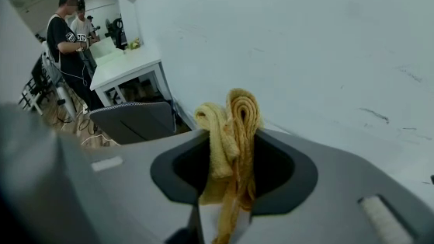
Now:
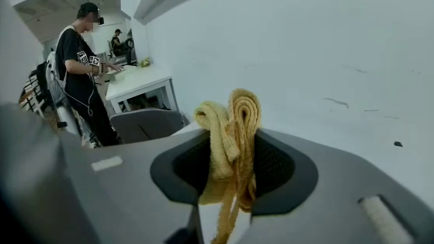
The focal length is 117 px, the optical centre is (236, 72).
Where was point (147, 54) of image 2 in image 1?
[137, 34]
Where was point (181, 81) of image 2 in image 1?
[172, 65]
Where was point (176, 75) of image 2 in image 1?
[166, 58]
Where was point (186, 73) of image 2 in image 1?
[175, 56]
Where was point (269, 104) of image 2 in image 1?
[280, 106]
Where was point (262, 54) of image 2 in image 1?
[276, 34]
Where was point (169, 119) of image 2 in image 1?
[154, 114]
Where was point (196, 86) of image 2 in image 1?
[186, 73]
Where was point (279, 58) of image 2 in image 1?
[306, 43]
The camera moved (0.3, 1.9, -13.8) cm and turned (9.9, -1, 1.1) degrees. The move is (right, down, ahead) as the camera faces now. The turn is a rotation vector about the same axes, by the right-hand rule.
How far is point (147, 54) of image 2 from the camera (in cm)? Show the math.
In image 1: (137, 34)
Lens distortion: too large to triangulate
Depth ≈ 165.3 cm
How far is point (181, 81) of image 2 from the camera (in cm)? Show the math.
In image 1: (172, 65)
Lens distortion: too large to triangulate
Depth ≈ 89.2 cm
